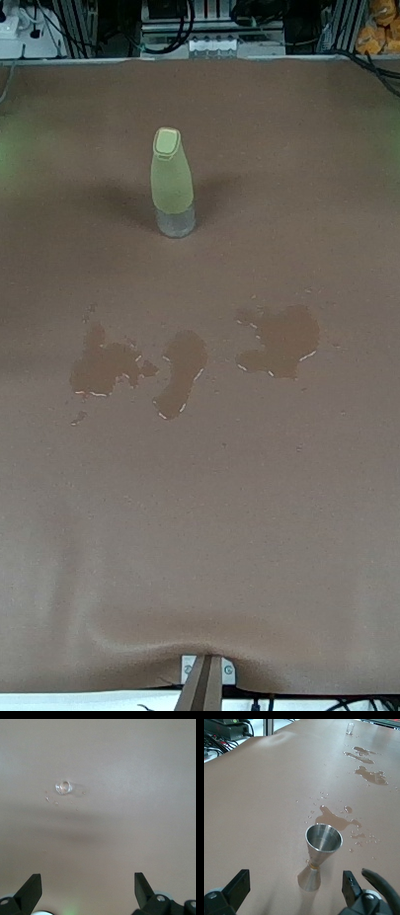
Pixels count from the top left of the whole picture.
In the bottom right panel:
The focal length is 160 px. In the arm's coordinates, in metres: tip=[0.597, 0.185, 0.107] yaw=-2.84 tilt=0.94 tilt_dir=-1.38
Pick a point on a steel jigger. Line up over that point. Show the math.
Steel jigger: pixel (319, 860)
Where the gripper would land: (289, 914)
Error right in the image ≈ 0.031 m
Error up in the image ≈ 0.040 m
Image right, in the arm's axes = (cos(yaw), sin(yaw)) = (cos(-2.84), sin(-2.84)) = (-0.955, -0.297)
Image up, in the arm's axes = (-sin(yaw), cos(yaw)) = (0.297, -0.955)
Move = error right × image right + error up × image up = 0.031 × (-0.955, -0.297) + 0.040 × (0.297, -0.955) = (-0.018, -0.047) m
New position = tip + move = (0.597, 0.185) + (-0.018, -0.047) = (0.579, 0.138) m
Length of the move = √((-0.018)² + (-0.047)²) = 0.050 m
Lined up to begin with (within 0.02 m)? 0.050 ≥ 0.02, so no
